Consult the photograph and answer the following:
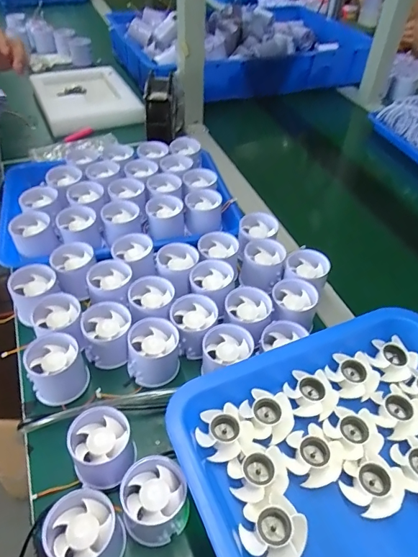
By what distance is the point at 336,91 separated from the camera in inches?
41.36

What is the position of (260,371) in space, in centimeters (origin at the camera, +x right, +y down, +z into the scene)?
(4.5, 8.0, 35.5)

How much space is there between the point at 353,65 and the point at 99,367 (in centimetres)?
98.5

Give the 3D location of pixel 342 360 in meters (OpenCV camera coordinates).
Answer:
(0.120, 0.074, 0.371)

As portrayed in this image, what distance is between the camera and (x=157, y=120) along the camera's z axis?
0.73 m

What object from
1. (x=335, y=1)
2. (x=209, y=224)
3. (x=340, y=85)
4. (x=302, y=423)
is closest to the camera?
(x=302, y=423)

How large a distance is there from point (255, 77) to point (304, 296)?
674mm

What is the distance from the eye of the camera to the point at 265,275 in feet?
1.71

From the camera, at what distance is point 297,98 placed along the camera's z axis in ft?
3.56

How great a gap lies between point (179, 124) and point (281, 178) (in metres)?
0.90

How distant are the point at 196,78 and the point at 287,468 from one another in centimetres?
71.9

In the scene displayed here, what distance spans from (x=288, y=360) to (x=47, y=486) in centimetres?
24.1

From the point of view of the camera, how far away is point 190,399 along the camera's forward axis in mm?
333

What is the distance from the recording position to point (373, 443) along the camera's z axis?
0.32 meters

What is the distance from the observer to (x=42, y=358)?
0.42 m

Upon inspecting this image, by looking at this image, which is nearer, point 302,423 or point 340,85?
point 302,423

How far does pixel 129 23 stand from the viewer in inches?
40.25

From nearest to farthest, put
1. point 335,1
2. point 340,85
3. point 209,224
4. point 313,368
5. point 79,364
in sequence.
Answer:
point 313,368 < point 79,364 < point 209,224 < point 340,85 < point 335,1

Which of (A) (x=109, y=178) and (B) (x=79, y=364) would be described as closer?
(B) (x=79, y=364)

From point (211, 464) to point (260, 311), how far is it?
0.638ft

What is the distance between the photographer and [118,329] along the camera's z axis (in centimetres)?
44.3

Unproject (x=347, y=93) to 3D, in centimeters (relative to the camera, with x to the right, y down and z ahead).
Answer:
(34.0, -45.1, 102.5)
